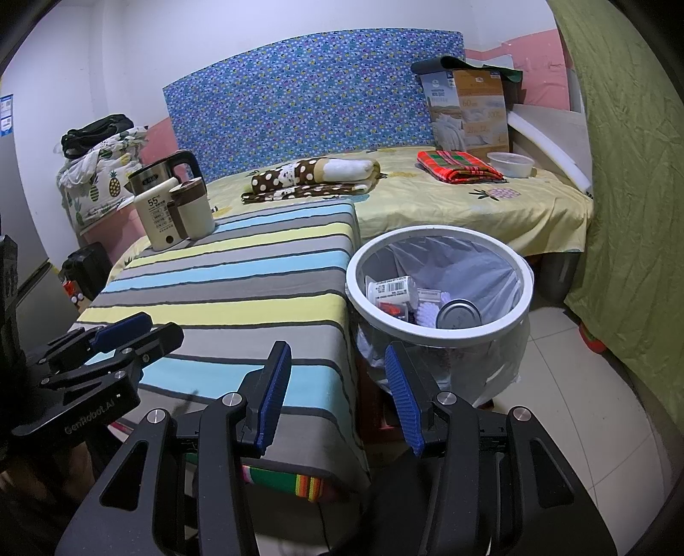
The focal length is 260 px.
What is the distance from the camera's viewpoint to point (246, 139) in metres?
1.400

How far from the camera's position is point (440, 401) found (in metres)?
0.076

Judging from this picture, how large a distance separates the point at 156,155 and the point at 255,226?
1443 millimetres

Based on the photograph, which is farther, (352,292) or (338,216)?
(338,216)

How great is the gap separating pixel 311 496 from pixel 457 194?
32.40 inches

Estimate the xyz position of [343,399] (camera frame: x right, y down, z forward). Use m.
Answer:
(0.008, 0.104, 0.222)

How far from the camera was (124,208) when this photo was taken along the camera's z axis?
971 millimetres

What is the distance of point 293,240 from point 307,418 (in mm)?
323

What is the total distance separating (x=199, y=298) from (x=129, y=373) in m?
0.270

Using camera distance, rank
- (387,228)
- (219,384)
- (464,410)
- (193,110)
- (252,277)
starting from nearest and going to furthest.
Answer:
(464,410) < (219,384) < (252,277) < (387,228) < (193,110)

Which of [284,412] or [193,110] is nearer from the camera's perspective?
[284,412]

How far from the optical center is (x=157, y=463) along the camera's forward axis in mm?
46

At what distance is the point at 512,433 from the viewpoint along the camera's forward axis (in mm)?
57

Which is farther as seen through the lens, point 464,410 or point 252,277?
point 252,277

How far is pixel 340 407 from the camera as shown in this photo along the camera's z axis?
212 millimetres

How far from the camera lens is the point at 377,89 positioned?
1.215 metres

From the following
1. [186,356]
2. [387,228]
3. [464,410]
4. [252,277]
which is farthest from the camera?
[387,228]

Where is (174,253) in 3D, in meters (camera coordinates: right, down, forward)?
(-0.366, -0.070, 0.524)

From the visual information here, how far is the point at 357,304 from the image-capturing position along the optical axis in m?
0.280

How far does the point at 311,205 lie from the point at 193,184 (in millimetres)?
282

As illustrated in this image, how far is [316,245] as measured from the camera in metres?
0.421

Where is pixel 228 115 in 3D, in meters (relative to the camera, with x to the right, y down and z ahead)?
(-0.652, -1.047, 1.297)

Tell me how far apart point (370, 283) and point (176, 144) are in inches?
70.02
